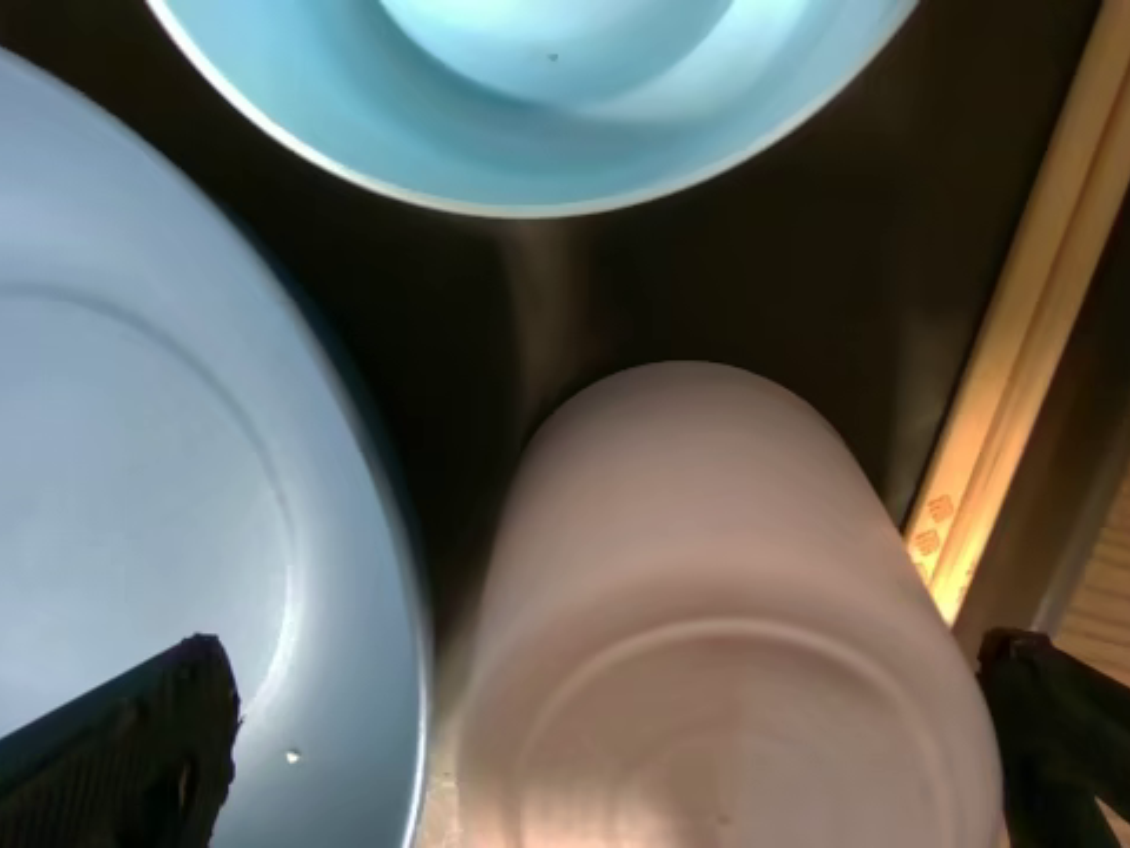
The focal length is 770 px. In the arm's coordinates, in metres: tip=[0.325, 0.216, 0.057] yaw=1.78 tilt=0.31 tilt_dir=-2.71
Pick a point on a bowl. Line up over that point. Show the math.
Bowl: pixel (488, 107)
Spot straight below the gripper: (587, 701)
Gap right in the picture: about -0.024 m
Gap up in the picture: about 0.087 m
Picture right, in the arm's axes = (cos(yaw), sin(yaw)) = (cos(1.78), sin(1.78)) = (-0.208, 0.978)
Picture up, in the arm's axes = (-sin(yaw), cos(yaw)) = (-0.978, -0.208)
Move = gap right * picture right + gap up * picture up = -0.024 * (-0.208, 0.978) + 0.087 * (-0.978, -0.208) = (-0.080, -0.042) m
Target = tip + move = (0.325, 0.216) + (-0.080, -0.042) = (0.245, 0.174) m
Distance to move = sqrt((-0.080)^2 + (-0.042)^2) = 0.090 m
Lined up to begin with (within 0.02 m)? 0.090 >= 0.02, so no
